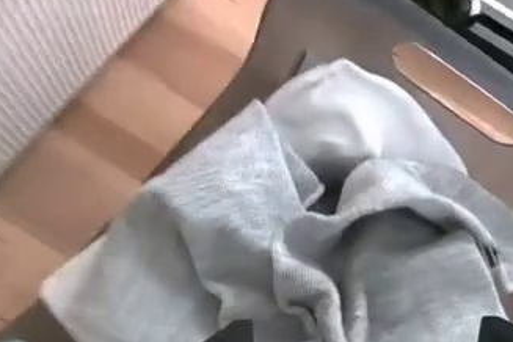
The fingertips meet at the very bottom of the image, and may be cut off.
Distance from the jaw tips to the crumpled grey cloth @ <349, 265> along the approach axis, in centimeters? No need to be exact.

About 5 centimeters.

